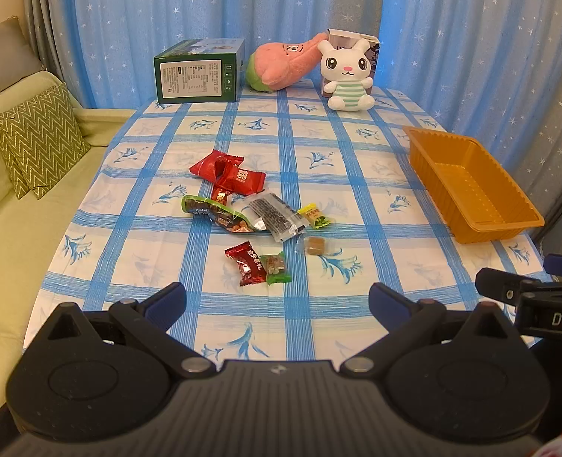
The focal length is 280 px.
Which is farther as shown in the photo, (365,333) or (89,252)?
(89,252)

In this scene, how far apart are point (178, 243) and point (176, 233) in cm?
1.6

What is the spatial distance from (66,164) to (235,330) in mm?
1135

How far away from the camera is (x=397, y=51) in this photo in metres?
0.74

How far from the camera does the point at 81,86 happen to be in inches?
38.71

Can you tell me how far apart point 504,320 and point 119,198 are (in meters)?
0.45

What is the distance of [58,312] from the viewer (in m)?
0.07

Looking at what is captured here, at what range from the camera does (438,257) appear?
345 mm

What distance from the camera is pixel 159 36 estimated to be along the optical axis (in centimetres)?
81.4

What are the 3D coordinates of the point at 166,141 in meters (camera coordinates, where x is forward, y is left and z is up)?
(0.483, 0.219, 0.164)

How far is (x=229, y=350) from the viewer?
25.2 cm

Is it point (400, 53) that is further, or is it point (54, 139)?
point (54, 139)

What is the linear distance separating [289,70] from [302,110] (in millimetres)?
124

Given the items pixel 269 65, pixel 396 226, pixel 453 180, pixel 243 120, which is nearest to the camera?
pixel 396 226

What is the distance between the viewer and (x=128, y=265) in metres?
0.30

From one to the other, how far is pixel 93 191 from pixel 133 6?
0.92m

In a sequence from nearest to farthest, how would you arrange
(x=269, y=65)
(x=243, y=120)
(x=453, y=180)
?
(x=453, y=180) → (x=243, y=120) → (x=269, y=65)

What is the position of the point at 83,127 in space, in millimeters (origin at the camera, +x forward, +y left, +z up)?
(992, 915, 457)

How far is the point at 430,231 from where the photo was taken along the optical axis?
1.241 feet

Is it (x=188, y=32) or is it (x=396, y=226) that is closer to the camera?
(x=396, y=226)

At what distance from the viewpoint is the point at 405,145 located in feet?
1.74

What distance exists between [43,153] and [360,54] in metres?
1.16

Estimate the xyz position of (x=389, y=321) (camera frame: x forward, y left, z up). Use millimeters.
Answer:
(109, -46, -40)
